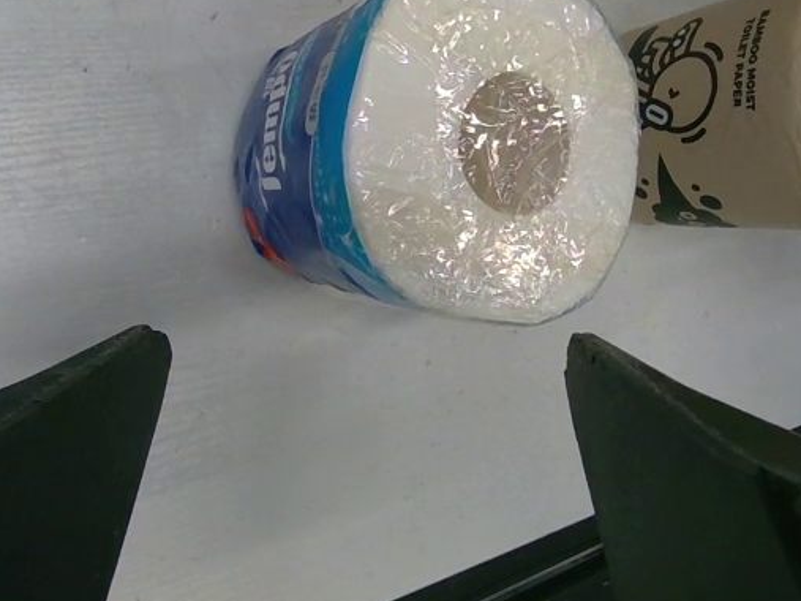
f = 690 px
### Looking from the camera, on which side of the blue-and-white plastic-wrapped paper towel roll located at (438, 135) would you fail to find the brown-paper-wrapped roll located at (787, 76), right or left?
left

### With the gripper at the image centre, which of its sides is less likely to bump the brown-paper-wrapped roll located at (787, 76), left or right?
left

